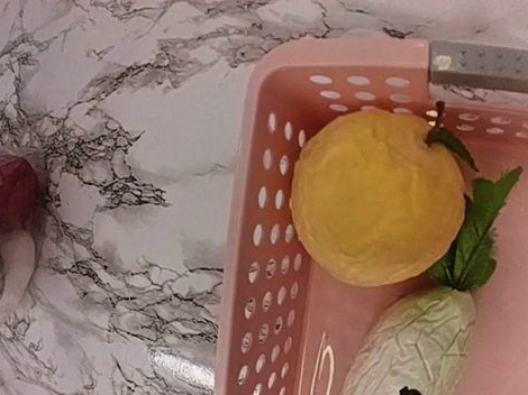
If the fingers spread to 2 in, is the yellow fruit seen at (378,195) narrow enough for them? no
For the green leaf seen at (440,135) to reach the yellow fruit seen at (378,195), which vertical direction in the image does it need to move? down
